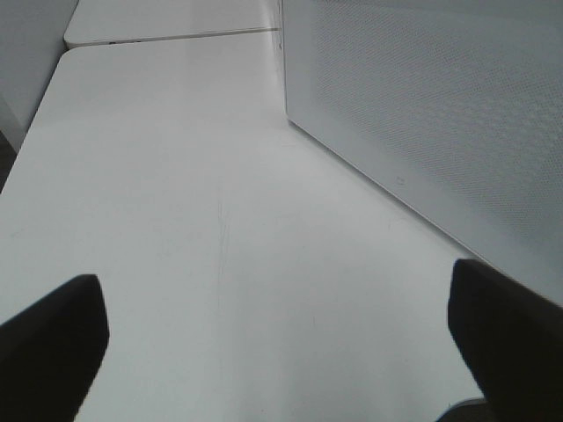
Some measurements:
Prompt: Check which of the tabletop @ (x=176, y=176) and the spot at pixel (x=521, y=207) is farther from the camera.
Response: The tabletop @ (x=176, y=176)

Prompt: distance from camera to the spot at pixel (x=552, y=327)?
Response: About 8.3cm

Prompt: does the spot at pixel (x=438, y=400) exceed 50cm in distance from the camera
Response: No

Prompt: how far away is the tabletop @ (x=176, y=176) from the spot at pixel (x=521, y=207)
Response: About 35.0cm

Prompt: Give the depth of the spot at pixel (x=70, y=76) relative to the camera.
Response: About 64.9cm

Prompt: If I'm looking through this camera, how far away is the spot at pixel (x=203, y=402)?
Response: About 34.5cm

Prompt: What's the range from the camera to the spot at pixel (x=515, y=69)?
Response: About 28.3cm

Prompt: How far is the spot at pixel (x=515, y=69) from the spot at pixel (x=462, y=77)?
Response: About 4.0cm

